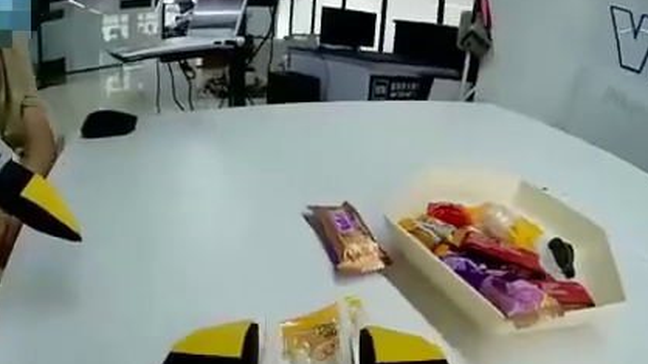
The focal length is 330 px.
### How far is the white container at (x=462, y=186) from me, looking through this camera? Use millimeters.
296 millimeters.

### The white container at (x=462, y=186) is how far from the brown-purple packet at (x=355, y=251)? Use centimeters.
15.1 centimeters.

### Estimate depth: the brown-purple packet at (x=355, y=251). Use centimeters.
21.8 centimeters.

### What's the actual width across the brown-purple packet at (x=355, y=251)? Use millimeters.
32 millimeters.

